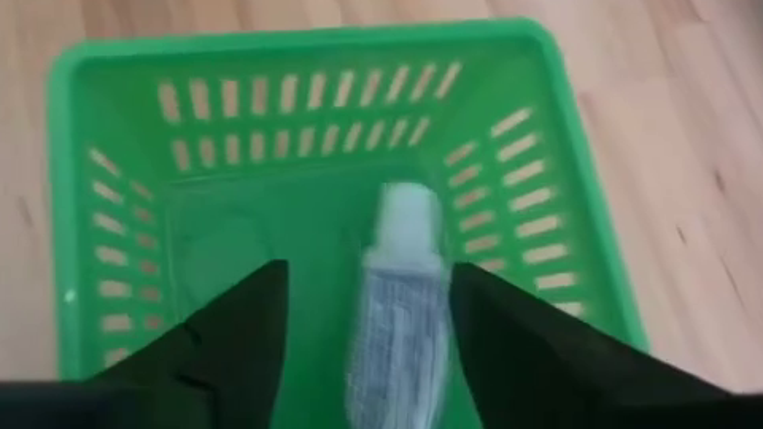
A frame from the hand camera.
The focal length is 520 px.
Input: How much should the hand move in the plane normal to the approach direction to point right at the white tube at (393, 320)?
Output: Move the gripper 0.5 cm right and 2.0 cm down.
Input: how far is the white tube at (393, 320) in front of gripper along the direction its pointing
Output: Something like 1.4 cm.
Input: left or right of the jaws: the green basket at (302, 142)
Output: Should be left.
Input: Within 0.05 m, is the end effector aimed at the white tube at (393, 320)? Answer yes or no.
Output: yes
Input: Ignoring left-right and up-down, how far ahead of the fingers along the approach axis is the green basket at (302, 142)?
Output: Around 4.4 cm forward.
